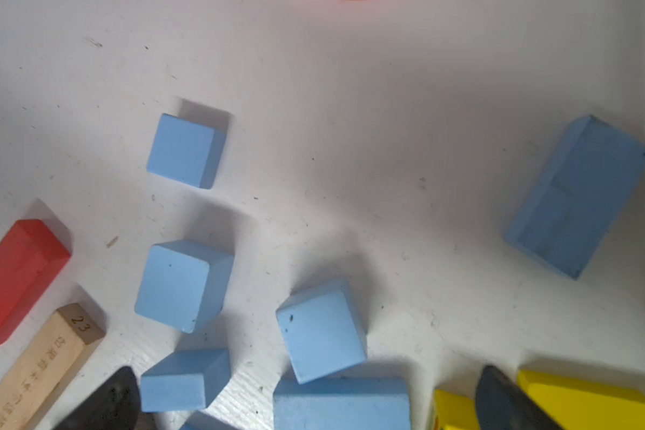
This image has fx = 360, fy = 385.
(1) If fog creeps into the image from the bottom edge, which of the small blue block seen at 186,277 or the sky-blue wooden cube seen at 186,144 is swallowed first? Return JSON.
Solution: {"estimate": "the small blue block"}
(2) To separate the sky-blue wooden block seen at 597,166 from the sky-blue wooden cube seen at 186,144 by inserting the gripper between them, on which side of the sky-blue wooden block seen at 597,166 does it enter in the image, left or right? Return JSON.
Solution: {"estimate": "left"}
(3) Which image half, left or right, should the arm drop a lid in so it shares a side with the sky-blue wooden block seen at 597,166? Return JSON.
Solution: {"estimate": "right"}
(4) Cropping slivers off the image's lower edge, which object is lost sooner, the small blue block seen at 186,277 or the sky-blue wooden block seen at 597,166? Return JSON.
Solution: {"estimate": "the small blue block"}
